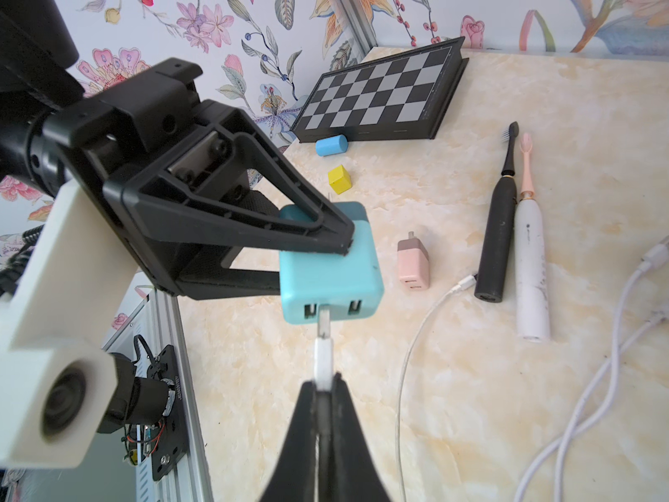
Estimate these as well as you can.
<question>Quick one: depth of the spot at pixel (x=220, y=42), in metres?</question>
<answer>0.539 metres</answer>
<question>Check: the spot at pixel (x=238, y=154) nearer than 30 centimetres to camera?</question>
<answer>yes</answer>
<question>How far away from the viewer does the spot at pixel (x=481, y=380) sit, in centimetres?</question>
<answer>27.2 centimetres</answer>
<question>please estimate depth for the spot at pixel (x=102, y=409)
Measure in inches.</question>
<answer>3.7 inches</answer>
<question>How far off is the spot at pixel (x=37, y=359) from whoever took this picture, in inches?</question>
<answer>2.8 inches</answer>
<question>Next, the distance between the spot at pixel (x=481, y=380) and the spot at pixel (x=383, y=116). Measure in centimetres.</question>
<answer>37.2 centimetres</answer>
